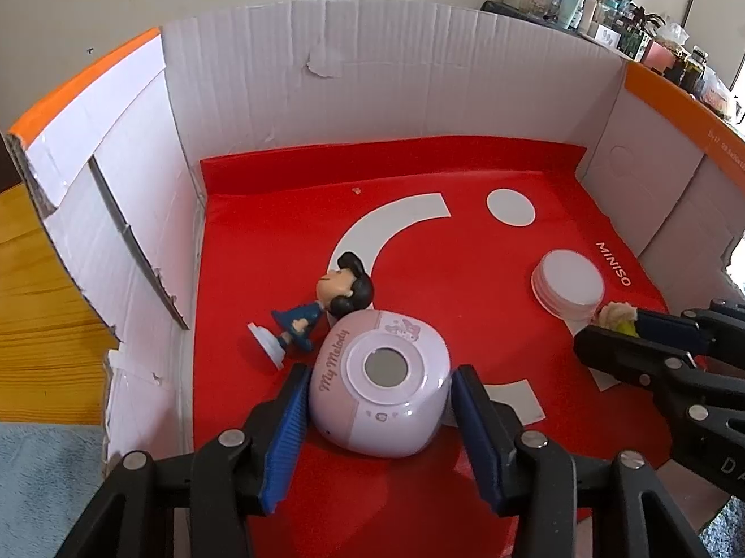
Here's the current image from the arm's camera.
depth of the pink gadget
[a] 7 centimetres [b] 5 centimetres [c] 10 centimetres
[c] 10 centimetres
Is the pink gadget more than 2.9 centimetres wide, edge to edge?
[a] Yes [b] No
[a] Yes
